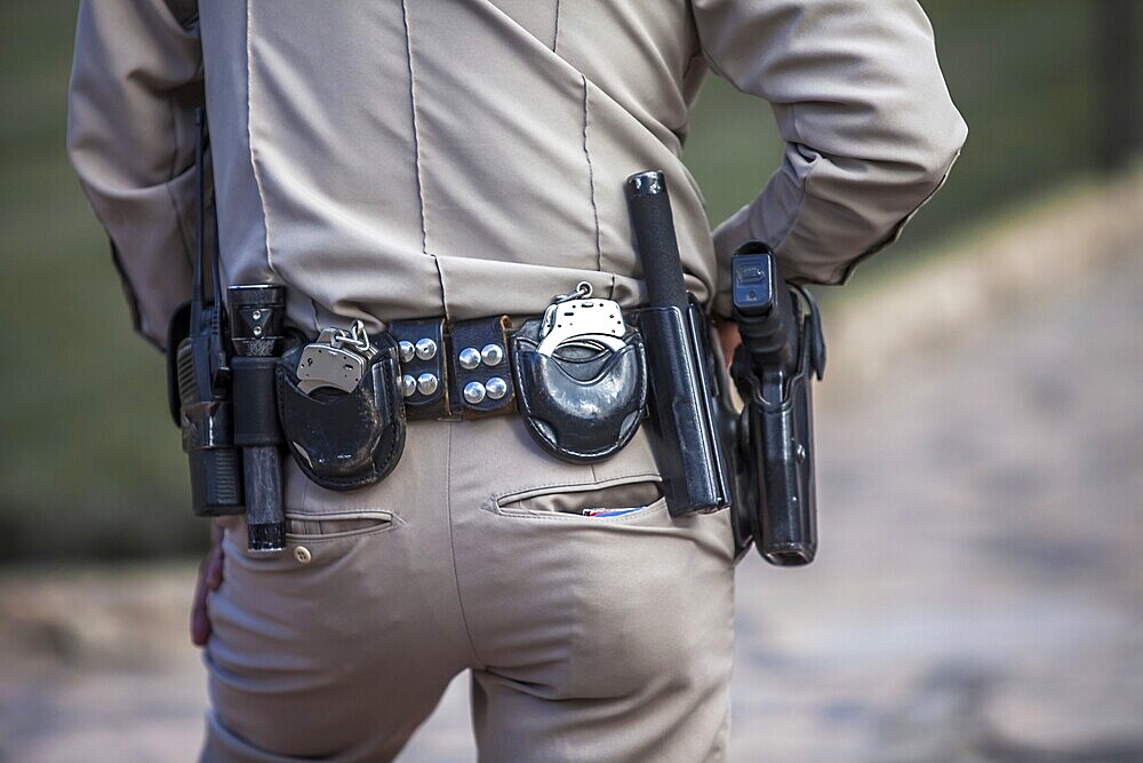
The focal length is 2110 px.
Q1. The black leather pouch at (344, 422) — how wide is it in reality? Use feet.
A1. 0.3

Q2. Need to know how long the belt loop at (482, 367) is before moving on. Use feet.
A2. 0.2

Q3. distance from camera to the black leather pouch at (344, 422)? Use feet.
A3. 4.4

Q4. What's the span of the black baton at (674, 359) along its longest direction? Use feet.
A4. 0.7

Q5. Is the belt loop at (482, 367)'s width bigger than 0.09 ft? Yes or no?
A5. Yes.

